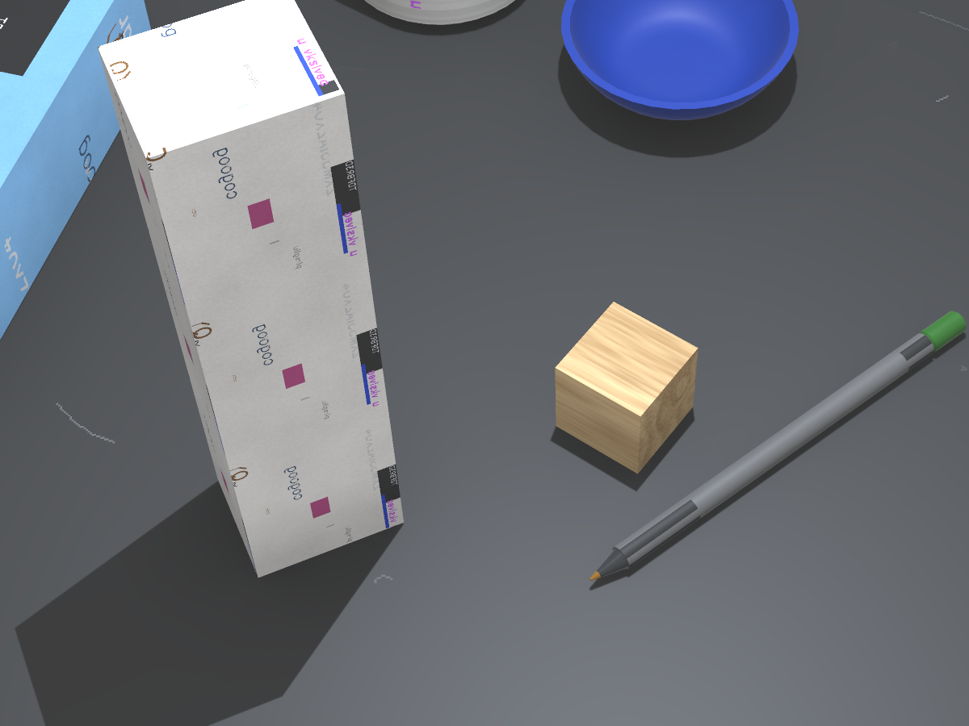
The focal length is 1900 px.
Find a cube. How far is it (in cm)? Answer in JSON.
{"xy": [625, 386], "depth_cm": 55.6}
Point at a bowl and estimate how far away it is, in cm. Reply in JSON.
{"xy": [680, 52], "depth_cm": 67.4}
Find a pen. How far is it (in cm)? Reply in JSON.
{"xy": [781, 445], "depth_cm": 56.9}
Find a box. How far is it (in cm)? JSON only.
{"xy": [264, 269], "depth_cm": 45.5}
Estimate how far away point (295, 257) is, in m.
0.46
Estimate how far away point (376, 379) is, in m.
0.51
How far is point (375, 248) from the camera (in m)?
0.63
